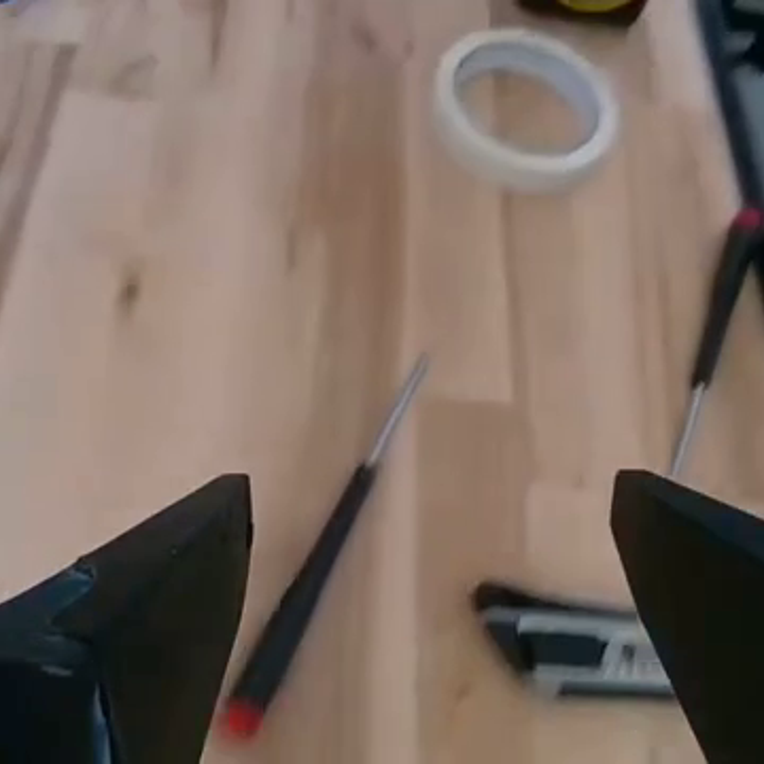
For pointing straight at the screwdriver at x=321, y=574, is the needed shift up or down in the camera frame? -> down
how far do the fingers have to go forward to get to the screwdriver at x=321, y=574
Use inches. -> 4.8
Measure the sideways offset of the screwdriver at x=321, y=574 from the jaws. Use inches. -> left by 1.1
